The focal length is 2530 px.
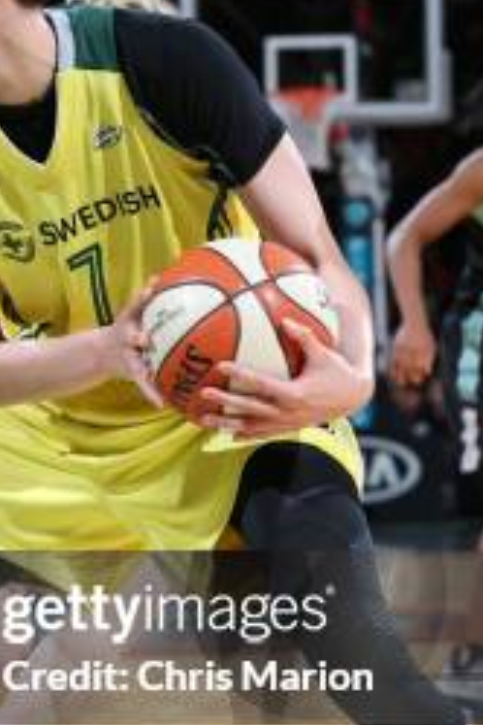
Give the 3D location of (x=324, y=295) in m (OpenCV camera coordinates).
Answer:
(0.12, -0.10, 3.69)

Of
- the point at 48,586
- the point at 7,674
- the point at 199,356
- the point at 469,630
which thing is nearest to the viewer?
the point at 199,356

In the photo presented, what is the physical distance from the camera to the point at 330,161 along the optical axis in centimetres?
1360

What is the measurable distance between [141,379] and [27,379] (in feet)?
0.96

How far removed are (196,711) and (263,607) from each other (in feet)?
15.2

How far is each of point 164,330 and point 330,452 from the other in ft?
1.64

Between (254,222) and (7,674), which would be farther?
(7,674)

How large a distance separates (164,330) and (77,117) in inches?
19.2

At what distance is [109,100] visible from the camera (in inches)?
153

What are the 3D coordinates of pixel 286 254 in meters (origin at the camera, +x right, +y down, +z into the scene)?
(0.07, -0.16, 3.69)

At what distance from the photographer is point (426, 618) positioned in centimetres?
1127

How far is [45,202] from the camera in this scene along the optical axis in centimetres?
391

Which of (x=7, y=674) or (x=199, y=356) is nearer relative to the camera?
(x=199, y=356)

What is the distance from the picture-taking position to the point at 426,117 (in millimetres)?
14010

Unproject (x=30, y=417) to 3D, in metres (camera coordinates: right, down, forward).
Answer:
(-0.35, 0.09, 4.16)

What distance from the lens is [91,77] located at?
3.89 metres

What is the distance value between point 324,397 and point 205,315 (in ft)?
0.69

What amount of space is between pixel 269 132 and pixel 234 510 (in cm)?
59

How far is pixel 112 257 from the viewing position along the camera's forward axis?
3.97m

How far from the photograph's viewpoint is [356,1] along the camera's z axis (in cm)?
1470

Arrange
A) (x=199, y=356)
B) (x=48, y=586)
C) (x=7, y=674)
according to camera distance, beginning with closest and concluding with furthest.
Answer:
1. (x=199, y=356)
2. (x=48, y=586)
3. (x=7, y=674)

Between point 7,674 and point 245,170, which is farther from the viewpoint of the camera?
point 7,674

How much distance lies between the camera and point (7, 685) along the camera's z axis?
5163 millimetres
